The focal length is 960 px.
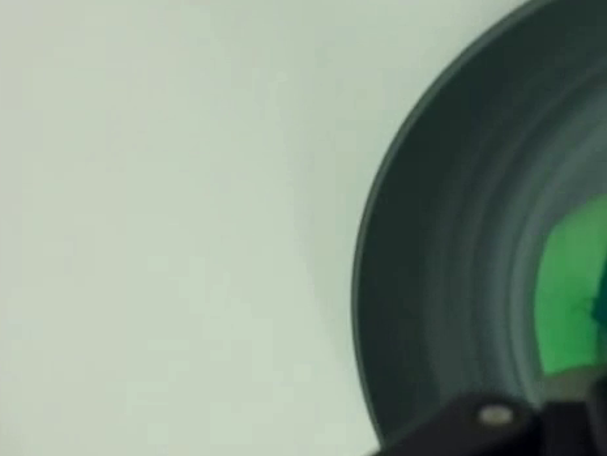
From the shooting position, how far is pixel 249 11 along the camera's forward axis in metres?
0.294

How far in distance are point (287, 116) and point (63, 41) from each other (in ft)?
0.300

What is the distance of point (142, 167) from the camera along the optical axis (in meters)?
0.356

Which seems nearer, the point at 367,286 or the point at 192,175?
the point at 367,286

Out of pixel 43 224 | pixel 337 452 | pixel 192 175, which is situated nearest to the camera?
pixel 192 175

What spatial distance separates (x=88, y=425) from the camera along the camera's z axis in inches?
18.33

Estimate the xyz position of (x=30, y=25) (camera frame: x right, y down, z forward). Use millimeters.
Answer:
(-91, -69, 355)

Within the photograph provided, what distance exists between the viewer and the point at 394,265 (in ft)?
0.878

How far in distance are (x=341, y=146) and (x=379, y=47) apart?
3.8 cm

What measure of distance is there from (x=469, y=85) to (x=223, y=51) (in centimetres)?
10.9

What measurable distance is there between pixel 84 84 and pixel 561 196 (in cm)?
18.2

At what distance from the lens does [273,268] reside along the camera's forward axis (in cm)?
34.2

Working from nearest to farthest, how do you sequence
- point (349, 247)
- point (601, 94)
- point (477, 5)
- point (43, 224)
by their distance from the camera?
point (601, 94), point (477, 5), point (349, 247), point (43, 224)

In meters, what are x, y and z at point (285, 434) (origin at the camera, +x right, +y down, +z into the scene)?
(-0.006, 0.081, 0.384)

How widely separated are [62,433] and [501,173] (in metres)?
0.305

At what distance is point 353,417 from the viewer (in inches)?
14.00

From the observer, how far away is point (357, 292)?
10.56 inches

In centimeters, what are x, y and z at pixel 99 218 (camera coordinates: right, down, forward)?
(-7.4, -0.3, 38.6)

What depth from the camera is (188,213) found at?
1.163 feet

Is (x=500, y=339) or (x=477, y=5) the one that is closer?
(x=477, y=5)

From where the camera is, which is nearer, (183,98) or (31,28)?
(183,98)

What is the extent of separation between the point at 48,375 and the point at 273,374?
0.453 ft

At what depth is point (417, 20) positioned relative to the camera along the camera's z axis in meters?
0.261
